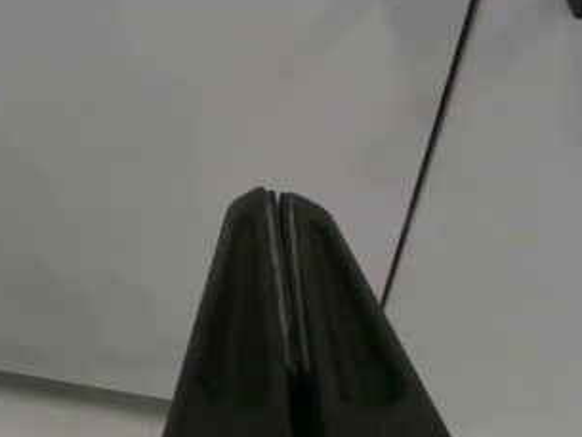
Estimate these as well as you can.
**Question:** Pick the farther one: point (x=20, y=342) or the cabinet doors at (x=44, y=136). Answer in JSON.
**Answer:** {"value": "point (x=20, y=342)"}

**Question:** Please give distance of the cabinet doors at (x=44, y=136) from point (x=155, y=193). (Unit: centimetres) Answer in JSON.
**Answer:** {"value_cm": 8.6}

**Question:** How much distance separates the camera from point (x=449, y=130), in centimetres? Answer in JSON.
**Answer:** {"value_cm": 38.8}

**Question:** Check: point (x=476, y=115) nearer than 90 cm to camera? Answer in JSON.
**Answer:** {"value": true}

